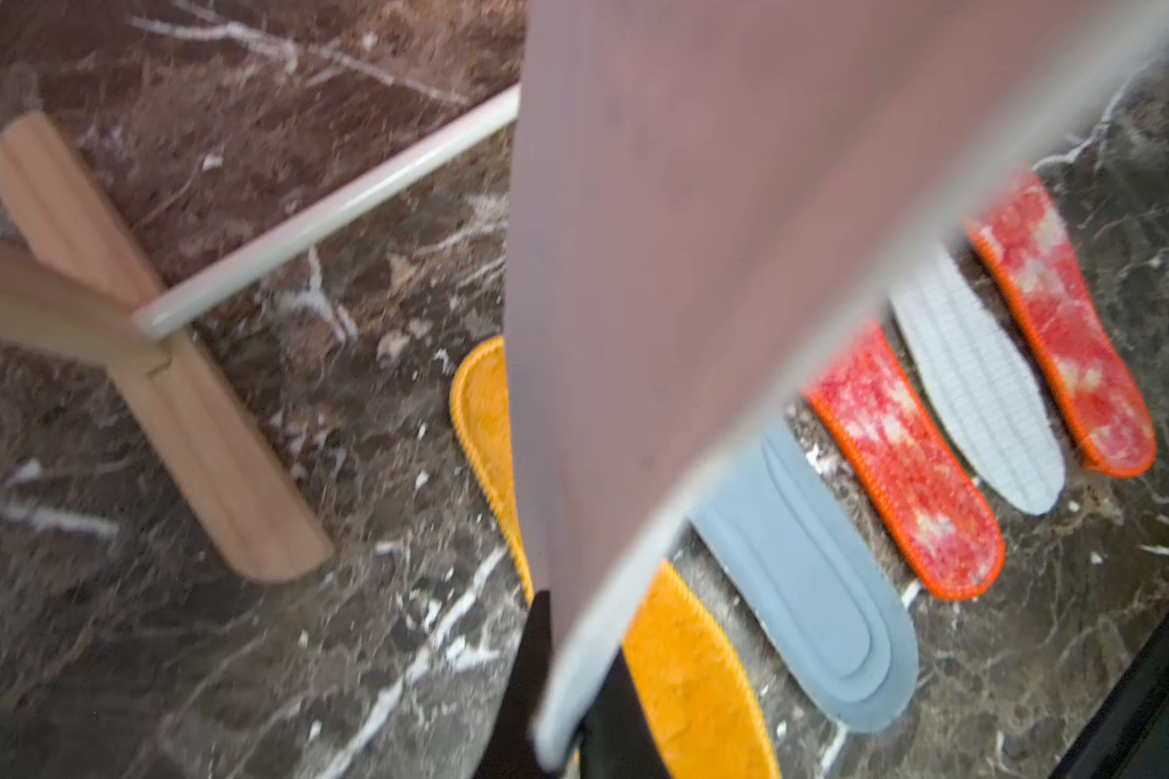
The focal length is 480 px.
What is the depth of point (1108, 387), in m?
0.28
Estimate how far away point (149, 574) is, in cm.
18.8
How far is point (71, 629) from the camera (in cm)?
17.9
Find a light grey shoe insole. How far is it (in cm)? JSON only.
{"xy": [774, 526], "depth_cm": 22.8}
